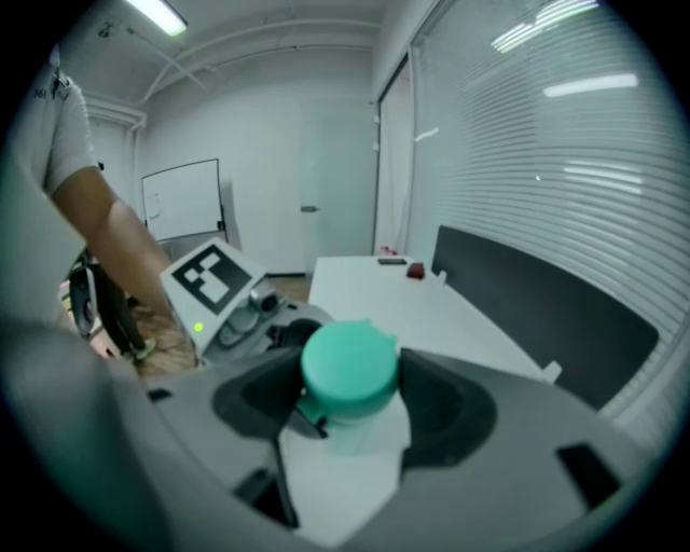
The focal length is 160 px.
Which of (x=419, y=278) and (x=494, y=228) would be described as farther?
(x=419, y=278)

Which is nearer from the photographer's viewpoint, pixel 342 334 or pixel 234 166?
pixel 342 334

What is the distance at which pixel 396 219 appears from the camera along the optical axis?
2.35 meters

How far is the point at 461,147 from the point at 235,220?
8.646 ft

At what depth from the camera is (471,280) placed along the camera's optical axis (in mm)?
524

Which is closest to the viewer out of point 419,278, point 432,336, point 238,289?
point 238,289

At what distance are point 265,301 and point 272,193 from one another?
7.672 ft

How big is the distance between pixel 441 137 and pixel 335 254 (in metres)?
1.74

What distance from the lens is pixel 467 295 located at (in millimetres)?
549

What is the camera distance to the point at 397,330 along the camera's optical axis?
0.44m

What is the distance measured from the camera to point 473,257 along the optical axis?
1.671ft

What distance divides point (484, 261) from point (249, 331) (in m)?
0.66

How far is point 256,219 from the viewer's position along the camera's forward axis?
6.817 feet

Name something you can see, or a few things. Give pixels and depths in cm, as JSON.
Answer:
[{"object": "rounded matte lid", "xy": [348, 370], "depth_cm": 7.8}]

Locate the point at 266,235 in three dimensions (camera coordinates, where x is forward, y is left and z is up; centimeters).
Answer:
(218.1, 116.9, 52.8)

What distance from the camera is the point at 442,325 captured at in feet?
1.48

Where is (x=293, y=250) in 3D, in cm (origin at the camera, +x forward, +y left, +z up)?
(230.5, 78.9, 31.3)

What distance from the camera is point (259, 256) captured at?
2.28 metres
